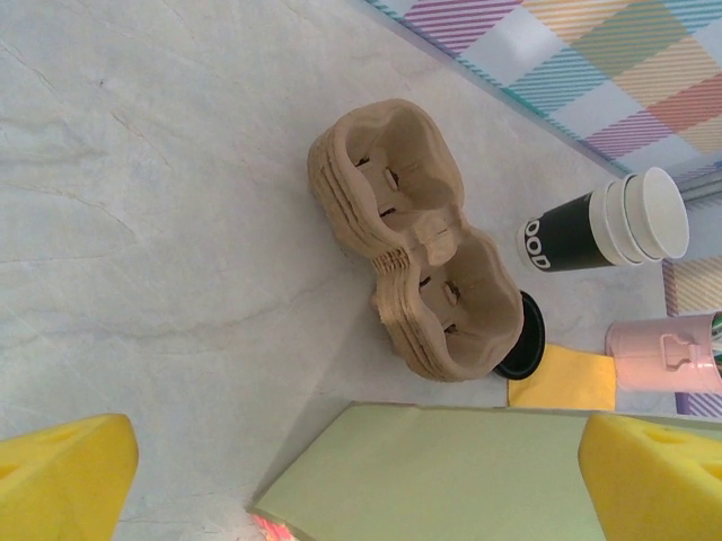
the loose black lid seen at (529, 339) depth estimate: 45 cm
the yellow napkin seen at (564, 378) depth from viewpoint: 50 cm
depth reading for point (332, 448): 30 cm
